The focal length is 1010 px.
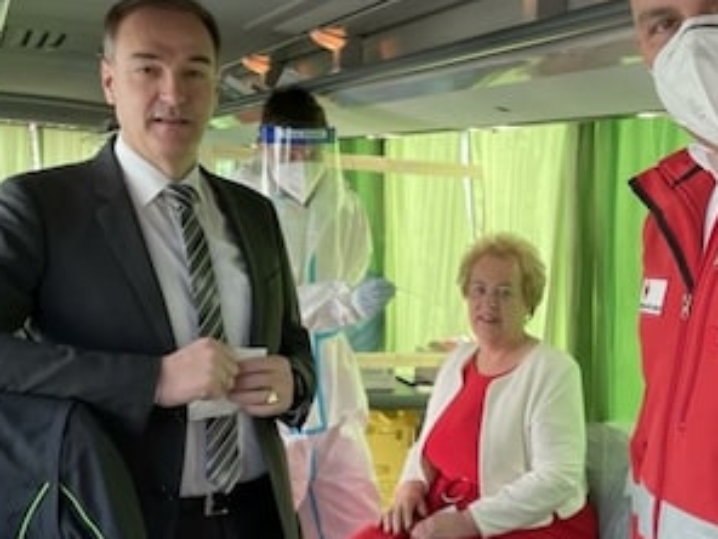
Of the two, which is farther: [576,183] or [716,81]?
[576,183]

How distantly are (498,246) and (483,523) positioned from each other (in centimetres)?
86

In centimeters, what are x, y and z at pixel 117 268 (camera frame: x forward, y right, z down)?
(172, -39, 0)

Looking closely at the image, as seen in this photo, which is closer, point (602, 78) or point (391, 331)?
point (602, 78)

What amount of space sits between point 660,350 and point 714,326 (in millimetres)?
178

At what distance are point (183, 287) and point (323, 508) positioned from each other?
5.98ft

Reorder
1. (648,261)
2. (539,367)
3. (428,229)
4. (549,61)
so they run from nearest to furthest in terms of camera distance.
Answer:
(648,261)
(549,61)
(539,367)
(428,229)

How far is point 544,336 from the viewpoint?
4002 millimetres

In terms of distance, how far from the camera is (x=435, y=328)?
5705 millimetres

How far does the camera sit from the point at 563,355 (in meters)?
2.89

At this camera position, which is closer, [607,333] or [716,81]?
[716,81]

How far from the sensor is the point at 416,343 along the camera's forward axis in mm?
5850

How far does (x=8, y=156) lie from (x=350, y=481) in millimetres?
8530

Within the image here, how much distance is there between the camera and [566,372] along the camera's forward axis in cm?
285

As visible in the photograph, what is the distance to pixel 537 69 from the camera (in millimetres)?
2246

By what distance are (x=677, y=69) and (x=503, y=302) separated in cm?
184

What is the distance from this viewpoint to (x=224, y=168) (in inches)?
160

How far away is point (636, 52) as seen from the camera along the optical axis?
190 cm

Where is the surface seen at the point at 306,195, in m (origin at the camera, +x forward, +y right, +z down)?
(3.34, -0.16, -0.24)

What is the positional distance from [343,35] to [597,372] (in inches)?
60.4

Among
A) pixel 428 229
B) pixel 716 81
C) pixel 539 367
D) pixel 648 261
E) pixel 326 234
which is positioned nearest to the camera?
pixel 716 81

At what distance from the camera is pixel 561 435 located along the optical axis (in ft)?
8.99

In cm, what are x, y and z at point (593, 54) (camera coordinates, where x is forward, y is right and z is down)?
(200, 47, -43)
